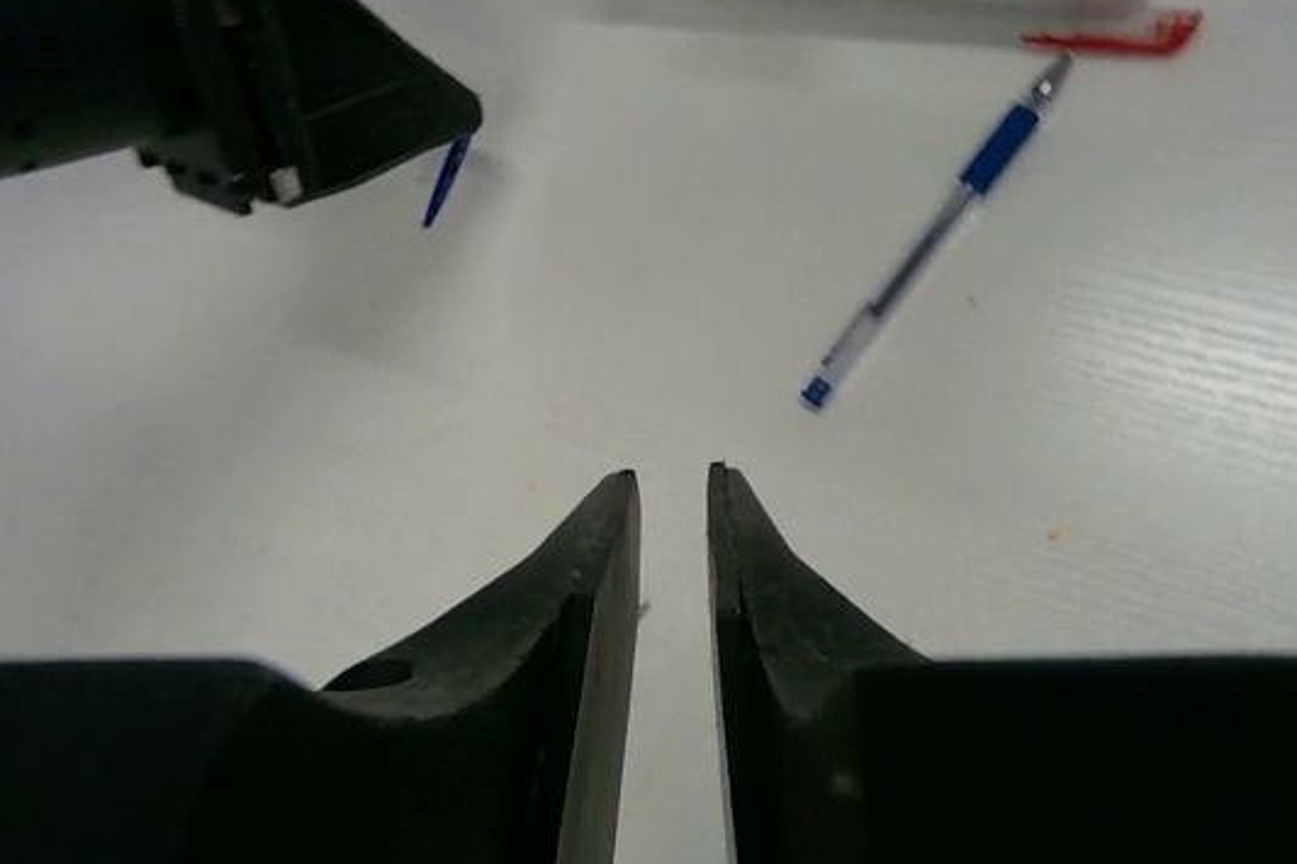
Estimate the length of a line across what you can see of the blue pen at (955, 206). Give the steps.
Real size ≈ 13.9 cm
Endpoints: (805, 405), (1072, 54)
Size in the image = √((1072 - 805)² + (405 - 54)²) = 441 px
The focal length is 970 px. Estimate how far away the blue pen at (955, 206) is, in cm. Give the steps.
Depth = focal length · real size / size in the image = 970 · 13.9 / 441 = 30.6 cm
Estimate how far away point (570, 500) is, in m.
0.335
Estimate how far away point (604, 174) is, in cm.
35.8
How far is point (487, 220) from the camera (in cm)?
37.3
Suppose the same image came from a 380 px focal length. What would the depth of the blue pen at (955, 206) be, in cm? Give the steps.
Depth = focal length · real size / size in the image = 380 · 13.9 / 441 = 12.0 cm
